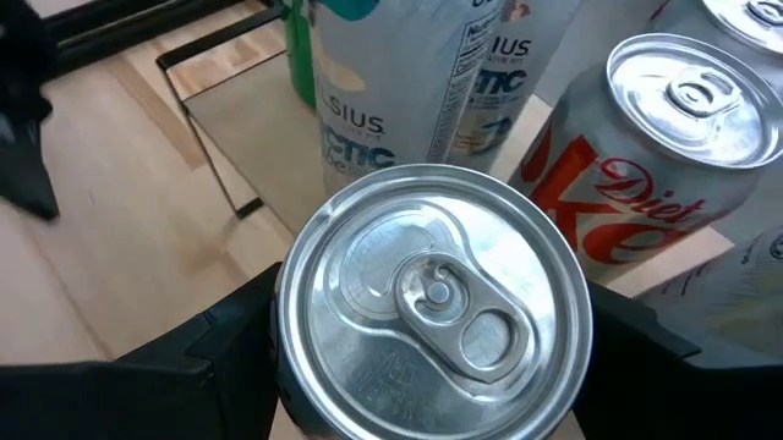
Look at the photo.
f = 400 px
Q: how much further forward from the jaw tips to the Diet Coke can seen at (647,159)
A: Looks like 1.4 cm.
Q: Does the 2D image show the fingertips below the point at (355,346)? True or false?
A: False.
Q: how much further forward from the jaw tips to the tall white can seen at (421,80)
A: Looks like 1.9 cm.
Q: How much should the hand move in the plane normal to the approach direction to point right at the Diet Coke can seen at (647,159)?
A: To center the Diet Coke can seen at (647,159) on the tool axis, the gripper moves 6.3 cm to the right and 3.2 cm up.
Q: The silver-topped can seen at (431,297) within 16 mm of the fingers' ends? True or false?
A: False
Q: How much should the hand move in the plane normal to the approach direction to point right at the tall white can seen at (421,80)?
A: It's 0.2 cm to the left and 5.2 cm up.
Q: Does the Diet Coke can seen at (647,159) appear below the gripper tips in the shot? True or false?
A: False.
